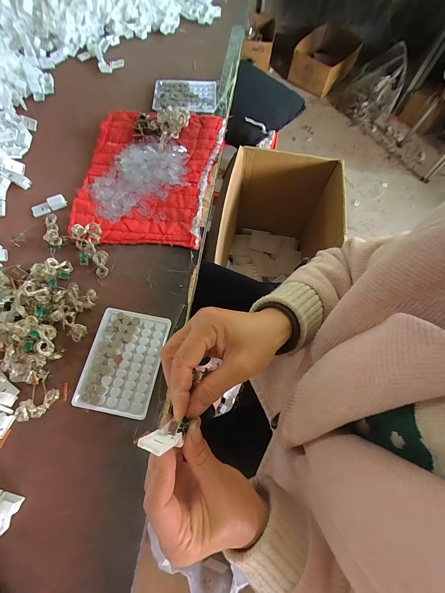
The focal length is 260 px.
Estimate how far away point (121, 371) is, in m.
0.341
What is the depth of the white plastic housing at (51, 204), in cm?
44.2
